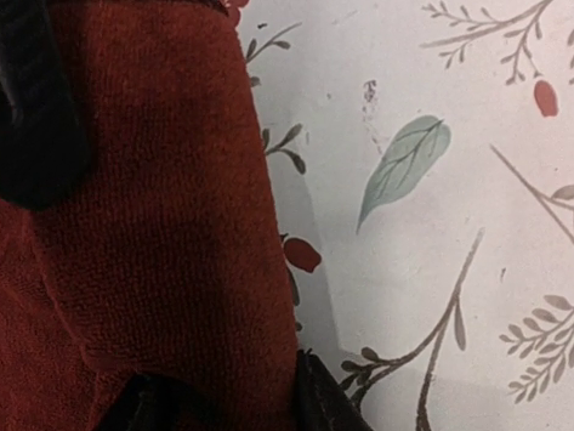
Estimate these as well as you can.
vertical distance from gripper axis to the flowered table cover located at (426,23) (gripper frame)? Up: 7.9 cm.
vertical distance from gripper axis to the rust-red towel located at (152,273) (gripper frame)? Up: 3.4 cm.
What forward advance puts the fingertips level with the flowered table cover? Approx. 3.4 cm.
Say whether the arm needs to shift left or right to align with the flowered table cover. Right.
